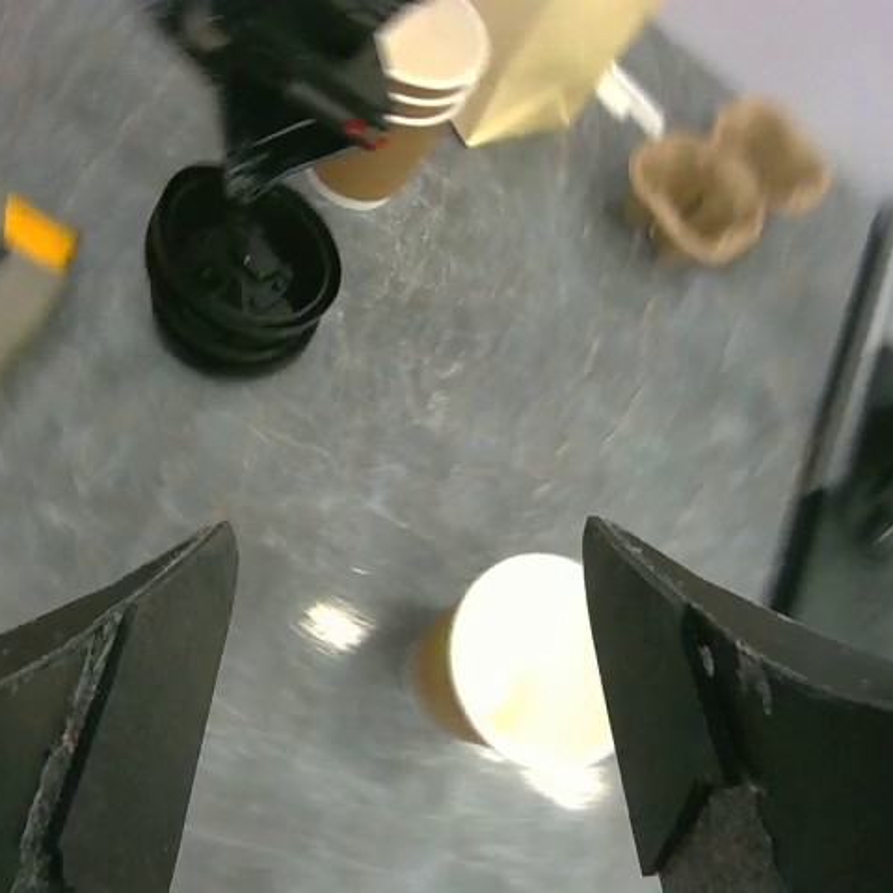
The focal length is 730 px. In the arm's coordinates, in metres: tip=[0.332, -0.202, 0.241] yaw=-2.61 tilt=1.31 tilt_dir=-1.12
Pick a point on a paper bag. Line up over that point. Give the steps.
Paper bag: at (557, 47)
Where the gripper would land: (274, 673)
Offset right in the image ≈ 0.141 m
Offset up in the image ≈ 0.384 m
Image right, in the arm's axes = (cos(yaw), sin(yaw)) = (cos(-2.61), sin(-2.61)) = (-0.862, -0.507)
Image up, in the arm's axes = (-sin(yaw), cos(yaw)) = (0.507, -0.862)
Move = offset right × image right + offset up × image up = 0.141 × (-0.862, -0.507) + 0.384 × (0.507, -0.862) = (0.073, -0.402) m
Goal = tip + move = (0.332, -0.202) + (0.073, -0.402) = (0.405, -0.604) m
Length of the move = √(0.073² + (-0.402)²) = 0.409 m
Lined up to begin with (within 0.02 m)? 0.409 ≥ 0.02, so no
